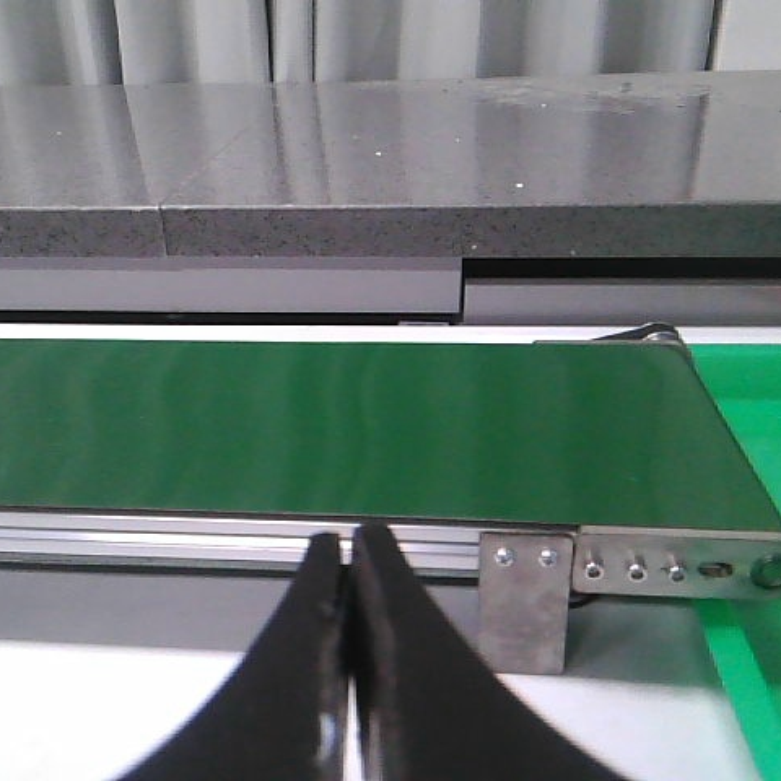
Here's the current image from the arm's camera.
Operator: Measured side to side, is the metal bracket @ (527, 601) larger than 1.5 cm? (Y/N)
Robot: Y
